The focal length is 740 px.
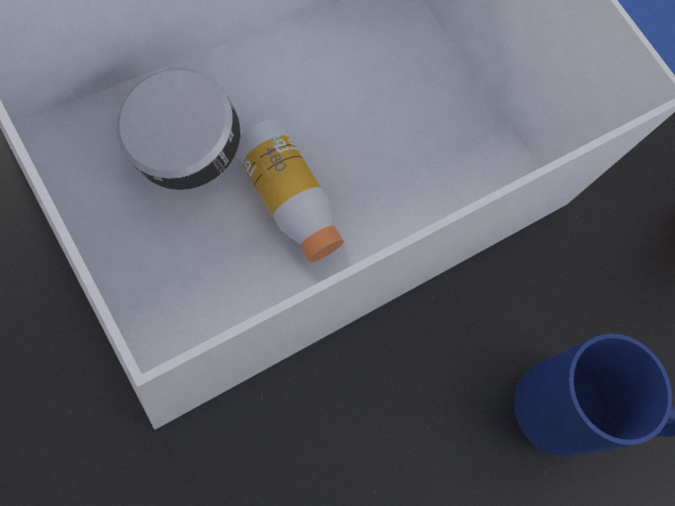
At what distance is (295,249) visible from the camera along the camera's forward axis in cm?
56.7

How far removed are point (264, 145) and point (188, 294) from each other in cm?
12.3

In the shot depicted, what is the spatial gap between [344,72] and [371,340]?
233 mm

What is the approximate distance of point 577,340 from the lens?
587mm

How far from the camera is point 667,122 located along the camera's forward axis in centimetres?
67.9

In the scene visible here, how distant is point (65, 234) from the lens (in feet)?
1.207

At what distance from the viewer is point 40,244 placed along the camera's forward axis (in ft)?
1.757

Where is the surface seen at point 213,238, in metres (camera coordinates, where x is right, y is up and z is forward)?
(-0.093, 0.011, 0.558)

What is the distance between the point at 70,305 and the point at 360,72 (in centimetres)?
30.5

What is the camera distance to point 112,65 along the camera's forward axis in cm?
56.1

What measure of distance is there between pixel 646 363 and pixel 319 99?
32.4cm

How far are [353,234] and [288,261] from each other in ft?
0.187

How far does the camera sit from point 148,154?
0.520 m

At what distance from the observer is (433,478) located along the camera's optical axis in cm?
52.9

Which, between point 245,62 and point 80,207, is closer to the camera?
point 80,207

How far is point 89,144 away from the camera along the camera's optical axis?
56.6 cm

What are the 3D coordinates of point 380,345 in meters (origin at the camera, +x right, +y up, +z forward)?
(0.033, -0.070, 0.556)

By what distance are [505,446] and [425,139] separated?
255 mm

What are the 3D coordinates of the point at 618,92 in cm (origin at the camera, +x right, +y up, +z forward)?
(19.7, 11.3, 51.8)

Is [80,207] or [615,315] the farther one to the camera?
[615,315]
